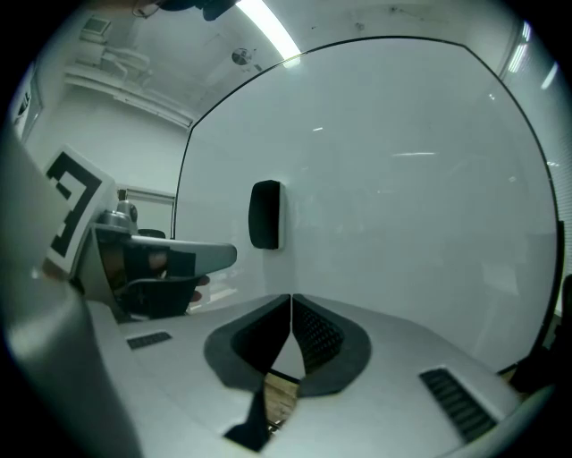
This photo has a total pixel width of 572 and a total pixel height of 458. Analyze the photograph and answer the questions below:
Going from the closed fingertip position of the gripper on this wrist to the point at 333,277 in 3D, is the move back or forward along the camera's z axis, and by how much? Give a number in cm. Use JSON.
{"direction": "forward", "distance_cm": 7.5}

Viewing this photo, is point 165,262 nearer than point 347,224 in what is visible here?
Yes

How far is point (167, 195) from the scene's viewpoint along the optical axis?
5.010 ft

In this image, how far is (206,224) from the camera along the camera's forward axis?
347 mm

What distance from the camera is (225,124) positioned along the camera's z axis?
0.350 metres

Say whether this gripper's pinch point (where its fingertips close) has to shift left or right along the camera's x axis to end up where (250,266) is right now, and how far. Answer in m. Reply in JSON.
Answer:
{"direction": "left", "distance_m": 0.068}

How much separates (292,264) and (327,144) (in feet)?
0.671

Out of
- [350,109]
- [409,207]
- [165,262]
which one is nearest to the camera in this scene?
[165,262]

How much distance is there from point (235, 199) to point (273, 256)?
6.26 inches

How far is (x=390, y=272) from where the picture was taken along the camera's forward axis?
5.77 inches

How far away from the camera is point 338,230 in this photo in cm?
18.4

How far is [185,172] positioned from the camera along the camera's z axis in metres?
0.470

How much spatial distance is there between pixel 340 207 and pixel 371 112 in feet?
0.580

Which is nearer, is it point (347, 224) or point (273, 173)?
point (347, 224)

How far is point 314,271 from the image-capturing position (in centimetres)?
19.6

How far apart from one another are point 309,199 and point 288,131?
0.502 feet

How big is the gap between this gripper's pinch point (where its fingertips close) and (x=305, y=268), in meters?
0.102

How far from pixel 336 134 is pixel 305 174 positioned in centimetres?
8.7

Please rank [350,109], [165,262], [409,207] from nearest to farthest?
[165,262], [409,207], [350,109]

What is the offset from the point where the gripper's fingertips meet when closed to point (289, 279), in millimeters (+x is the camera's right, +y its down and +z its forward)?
(8, 32, 108)

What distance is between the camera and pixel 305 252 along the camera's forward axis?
8.07 inches

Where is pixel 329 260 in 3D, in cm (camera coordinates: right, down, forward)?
(5.9, 4.7, 18.6)

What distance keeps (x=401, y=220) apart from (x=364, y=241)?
5.8 centimetres

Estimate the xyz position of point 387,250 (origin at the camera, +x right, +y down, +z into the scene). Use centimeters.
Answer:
(12.8, 3.0, 15.1)

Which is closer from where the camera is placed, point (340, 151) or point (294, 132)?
point (340, 151)

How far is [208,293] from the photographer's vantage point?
33.3cm

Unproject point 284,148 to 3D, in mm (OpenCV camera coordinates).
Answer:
(-7, -150, 235)
